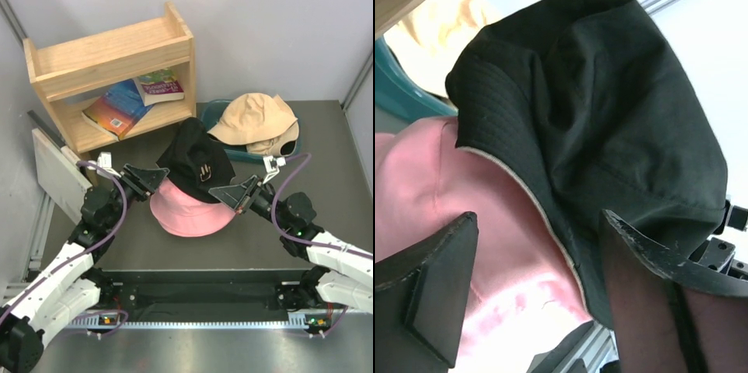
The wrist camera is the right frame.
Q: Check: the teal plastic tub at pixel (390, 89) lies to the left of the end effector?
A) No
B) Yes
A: B
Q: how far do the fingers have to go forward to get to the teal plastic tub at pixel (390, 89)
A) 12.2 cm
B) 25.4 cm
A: B
